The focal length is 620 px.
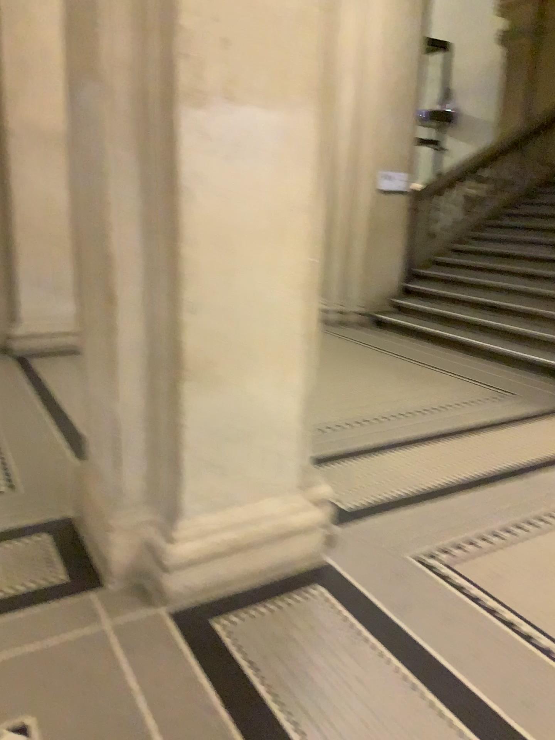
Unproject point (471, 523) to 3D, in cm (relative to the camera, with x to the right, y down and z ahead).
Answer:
(92, 76, 291)

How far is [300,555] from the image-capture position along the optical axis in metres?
2.48

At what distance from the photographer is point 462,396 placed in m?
4.87

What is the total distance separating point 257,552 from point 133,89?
68.1 inches

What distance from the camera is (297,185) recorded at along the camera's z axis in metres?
2.20

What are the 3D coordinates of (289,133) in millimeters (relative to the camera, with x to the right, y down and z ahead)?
(44, -796, 2139)

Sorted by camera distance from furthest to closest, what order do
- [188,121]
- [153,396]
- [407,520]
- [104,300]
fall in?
1. [407,520]
2. [153,396]
3. [104,300]
4. [188,121]

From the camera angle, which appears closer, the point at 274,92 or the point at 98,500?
the point at 274,92

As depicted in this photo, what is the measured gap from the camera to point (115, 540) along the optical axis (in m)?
2.38

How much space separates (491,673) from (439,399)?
295 centimetres

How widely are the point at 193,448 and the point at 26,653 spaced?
0.85 m

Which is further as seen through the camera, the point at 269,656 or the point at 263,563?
the point at 263,563

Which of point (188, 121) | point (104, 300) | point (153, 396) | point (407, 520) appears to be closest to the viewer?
point (188, 121)

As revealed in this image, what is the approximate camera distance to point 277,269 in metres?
2.24

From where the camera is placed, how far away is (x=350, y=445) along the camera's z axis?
3.81 metres

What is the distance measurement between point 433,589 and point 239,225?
1.57m

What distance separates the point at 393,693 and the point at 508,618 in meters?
0.60

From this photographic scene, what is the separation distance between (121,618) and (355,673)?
839 millimetres

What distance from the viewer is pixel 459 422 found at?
4.30 meters

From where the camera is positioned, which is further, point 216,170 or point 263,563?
point 263,563

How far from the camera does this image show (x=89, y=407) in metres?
2.32

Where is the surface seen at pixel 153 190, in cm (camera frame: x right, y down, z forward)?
(-43, -60, 215)

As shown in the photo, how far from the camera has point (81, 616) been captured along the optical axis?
219cm
